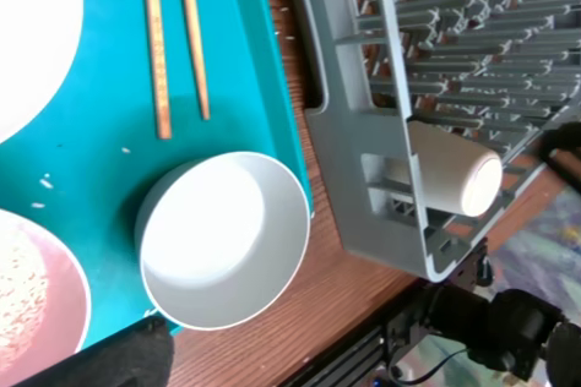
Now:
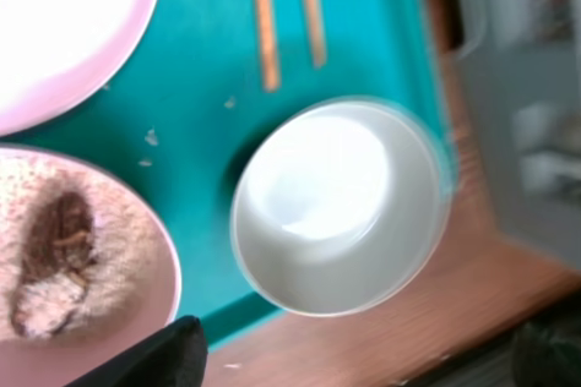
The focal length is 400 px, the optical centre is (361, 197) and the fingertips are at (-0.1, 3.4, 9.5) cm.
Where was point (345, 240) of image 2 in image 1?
[229, 265]
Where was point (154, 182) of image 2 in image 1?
[51, 220]
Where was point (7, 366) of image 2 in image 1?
out of view
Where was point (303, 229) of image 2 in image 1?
[193, 259]
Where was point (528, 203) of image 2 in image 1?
[374, 222]
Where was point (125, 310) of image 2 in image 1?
[11, 353]
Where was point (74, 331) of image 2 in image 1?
out of view
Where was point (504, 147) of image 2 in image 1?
[353, 181]
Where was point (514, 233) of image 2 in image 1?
[362, 247]
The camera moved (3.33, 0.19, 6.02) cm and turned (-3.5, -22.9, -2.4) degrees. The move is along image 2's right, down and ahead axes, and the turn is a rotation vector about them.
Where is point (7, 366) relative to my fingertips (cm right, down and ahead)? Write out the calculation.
In image 1: out of view, so can't triangulate
Depth: about 18.4 cm
Right of the camera: about -16.5 cm
Down from the camera: about 7.9 cm
From the fingertips = (right, down, depth) - fingertips = (-16.5, 7.9, 18.4) - (-0.1, 3.4, 9.5) = (-16.4, 4.5, 8.9) cm
Between the fingers? no
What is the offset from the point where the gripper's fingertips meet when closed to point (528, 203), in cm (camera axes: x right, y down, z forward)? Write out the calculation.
In image 1: (374, 222)
Lens distortion: small, but the shift is too small to rely on once the turn is undone
Depth: about 27.0 cm
Right of the camera = (x - centre x) * depth / focal length = (528 - 361) * 27.0 / 400 = 11.3 cm
Down from the camera = (y - centre y) * depth / focal length = (203 - 197) * 27.0 / 400 = 0.4 cm
From the fingertips = (right, down, depth) - fingertips = (11.3, 0.4, 27.0) - (-0.1, 3.4, 9.5) = (11.4, -3.0, 17.5) cm
Between the fingers? no
